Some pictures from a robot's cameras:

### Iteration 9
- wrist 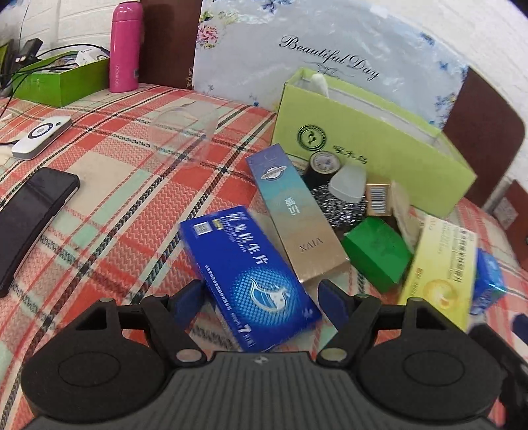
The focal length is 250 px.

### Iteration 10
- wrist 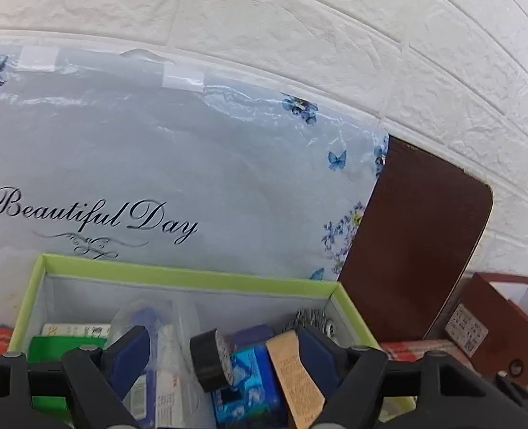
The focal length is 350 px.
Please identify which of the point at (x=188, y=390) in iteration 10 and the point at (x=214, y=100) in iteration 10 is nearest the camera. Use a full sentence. Out of the point at (x=188, y=390) in iteration 10 and the point at (x=214, y=100) in iteration 10, closest to the camera is the point at (x=188, y=390) in iteration 10.
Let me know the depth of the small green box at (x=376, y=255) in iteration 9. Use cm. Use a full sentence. The small green box at (x=376, y=255) in iteration 9 appears at a camera distance of 18.8 centimetres.
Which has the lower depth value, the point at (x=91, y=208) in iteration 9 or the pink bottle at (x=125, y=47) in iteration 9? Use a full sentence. Between the point at (x=91, y=208) in iteration 9 and the pink bottle at (x=125, y=47) in iteration 9, the one closer to the camera is the point at (x=91, y=208) in iteration 9.
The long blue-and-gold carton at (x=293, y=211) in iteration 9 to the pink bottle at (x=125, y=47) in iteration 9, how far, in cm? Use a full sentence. The straight-line distance between the long blue-and-gold carton at (x=293, y=211) in iteration 9 and the pink bottle at (x=125, y=47) in iteration 9 is 45.2 centimetres.
